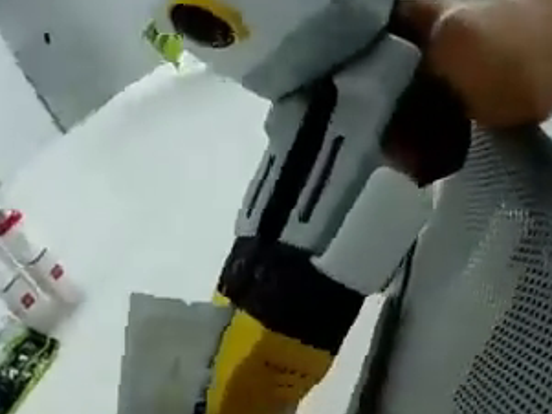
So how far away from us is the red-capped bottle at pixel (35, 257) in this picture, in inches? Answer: Roughly 14 in.
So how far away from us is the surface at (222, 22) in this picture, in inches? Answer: Roughly 4 in.
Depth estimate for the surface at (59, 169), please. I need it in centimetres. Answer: Roughly 86 cm.
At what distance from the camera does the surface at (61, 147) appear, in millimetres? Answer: Roughly 1059 mm.
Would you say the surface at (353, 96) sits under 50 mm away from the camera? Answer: No.
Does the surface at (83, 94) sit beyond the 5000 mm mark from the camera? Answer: No.
